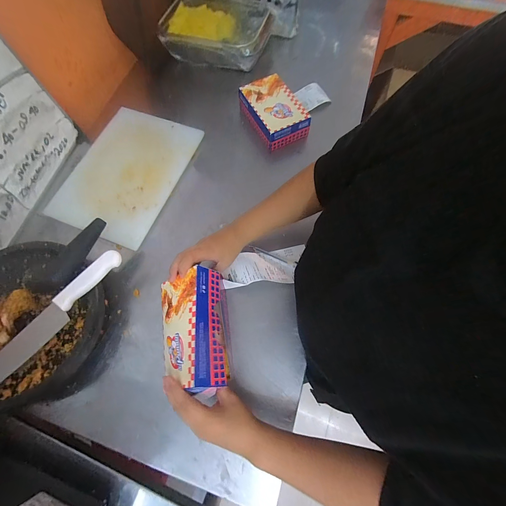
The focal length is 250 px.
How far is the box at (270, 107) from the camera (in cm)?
64.3
